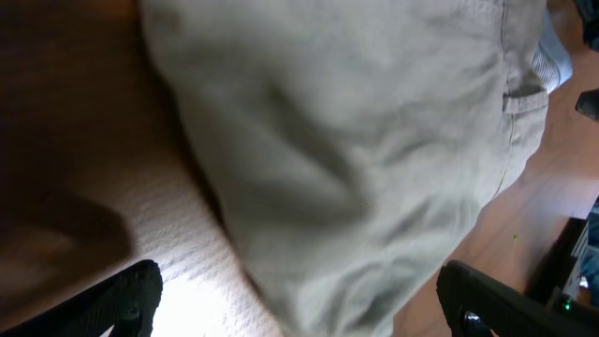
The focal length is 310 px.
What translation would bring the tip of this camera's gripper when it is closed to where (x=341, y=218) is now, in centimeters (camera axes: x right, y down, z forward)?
(1.6, -1.5, 1.8)

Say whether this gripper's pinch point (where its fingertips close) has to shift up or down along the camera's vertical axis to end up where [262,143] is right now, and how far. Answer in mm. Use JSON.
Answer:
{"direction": "up", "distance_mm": 42}

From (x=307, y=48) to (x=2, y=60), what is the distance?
0.085 metres

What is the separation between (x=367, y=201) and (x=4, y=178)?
113 mm

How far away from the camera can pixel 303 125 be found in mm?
105

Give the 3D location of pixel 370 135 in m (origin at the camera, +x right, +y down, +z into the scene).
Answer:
(0.027, -0.014, 0.122)

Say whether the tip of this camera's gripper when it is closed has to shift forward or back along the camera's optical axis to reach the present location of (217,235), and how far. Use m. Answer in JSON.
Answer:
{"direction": "forward", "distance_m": 0.027}

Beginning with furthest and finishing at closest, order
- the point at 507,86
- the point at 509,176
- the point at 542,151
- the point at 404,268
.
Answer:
the point at 542,151, the point at 509,176, the point at 507,86, the point at 404,268

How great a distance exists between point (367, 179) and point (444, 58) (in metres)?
0.085

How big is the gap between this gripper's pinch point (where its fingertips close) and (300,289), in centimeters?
1.9

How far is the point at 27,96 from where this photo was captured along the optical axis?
0.275 feet

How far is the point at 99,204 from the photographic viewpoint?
9.7 cm

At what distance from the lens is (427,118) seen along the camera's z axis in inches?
5.81

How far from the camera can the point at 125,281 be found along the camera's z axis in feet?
0.254

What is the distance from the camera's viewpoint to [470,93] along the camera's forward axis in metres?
0.170

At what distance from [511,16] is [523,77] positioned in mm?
40

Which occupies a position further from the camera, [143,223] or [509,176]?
[509,176]

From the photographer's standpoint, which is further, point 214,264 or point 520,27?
point 520,27

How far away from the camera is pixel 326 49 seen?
0.108 m

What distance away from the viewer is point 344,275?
122mm

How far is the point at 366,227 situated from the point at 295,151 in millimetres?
42

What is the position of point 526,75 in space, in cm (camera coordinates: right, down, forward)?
(15.2, -6.4, 20.4)

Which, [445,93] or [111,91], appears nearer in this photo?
[111,91]

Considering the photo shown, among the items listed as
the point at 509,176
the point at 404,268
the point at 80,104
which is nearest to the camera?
the point at 80,104

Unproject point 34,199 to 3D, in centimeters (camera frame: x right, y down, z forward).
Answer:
(-7.7, 0.9, 8.7)

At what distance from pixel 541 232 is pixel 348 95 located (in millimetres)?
437

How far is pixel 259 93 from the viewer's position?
0.324ft
